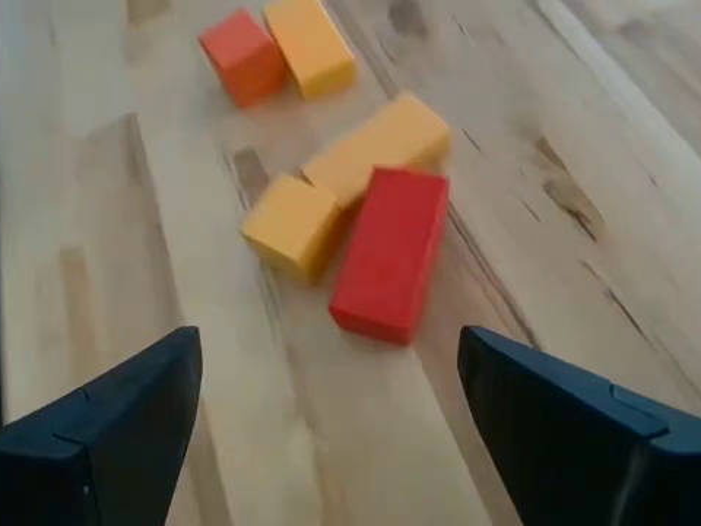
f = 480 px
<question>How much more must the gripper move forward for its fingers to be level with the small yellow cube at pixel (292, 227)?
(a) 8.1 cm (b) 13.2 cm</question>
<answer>(a) 8.1 cm</answer>
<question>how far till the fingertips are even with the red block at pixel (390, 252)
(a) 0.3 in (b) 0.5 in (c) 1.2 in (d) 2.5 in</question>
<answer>(d) 2.5 in</answer>
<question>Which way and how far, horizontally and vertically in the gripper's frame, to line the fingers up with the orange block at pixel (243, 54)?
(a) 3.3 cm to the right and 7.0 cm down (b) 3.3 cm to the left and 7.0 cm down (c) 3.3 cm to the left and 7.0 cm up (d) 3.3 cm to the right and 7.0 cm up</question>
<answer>(c) 3.3 cm to the left and 7.0 cm up</answer>
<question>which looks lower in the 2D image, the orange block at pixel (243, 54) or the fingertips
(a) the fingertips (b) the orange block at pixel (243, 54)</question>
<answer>(a) the fingertips</answer>
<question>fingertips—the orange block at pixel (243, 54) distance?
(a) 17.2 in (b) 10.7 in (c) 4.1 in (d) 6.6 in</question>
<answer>(d) 6.6 in</answer>
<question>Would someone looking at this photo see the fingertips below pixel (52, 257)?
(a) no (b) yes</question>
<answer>(b) yes</answer>
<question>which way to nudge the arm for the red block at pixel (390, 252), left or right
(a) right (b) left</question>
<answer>(a) right</answer>
